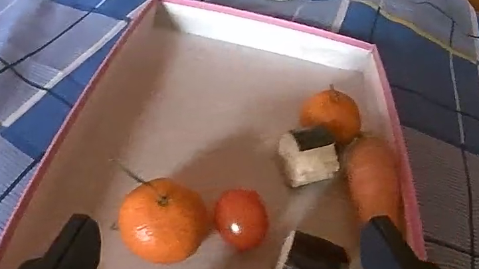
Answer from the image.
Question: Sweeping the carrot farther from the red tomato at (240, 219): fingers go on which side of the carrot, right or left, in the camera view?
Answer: Left.

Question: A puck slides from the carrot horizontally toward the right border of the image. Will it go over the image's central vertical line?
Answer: No.

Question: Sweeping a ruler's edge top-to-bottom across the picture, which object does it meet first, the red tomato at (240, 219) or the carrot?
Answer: The carrot.

